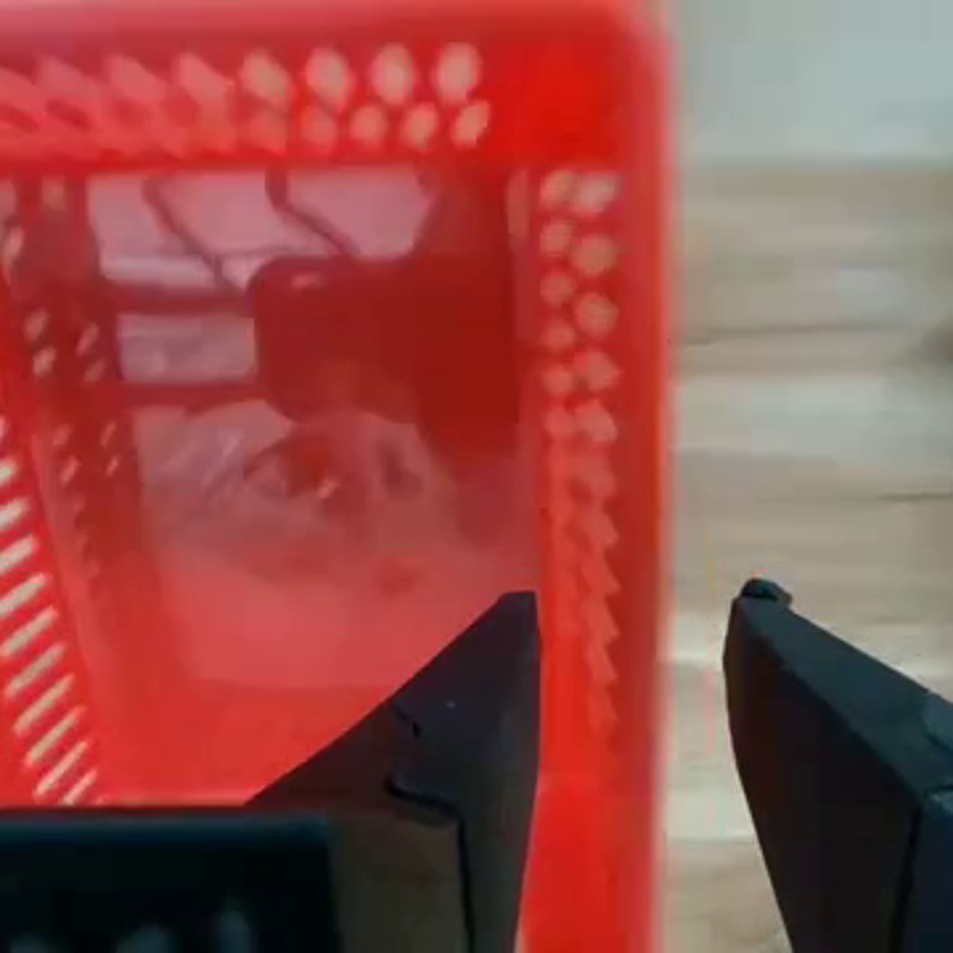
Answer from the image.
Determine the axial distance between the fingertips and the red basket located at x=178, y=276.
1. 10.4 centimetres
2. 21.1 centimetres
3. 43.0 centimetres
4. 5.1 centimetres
4
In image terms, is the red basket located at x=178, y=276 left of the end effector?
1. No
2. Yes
2
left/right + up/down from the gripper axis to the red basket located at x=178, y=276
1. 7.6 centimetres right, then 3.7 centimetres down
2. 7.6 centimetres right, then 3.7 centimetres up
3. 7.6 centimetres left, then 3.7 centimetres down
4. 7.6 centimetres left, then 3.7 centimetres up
4
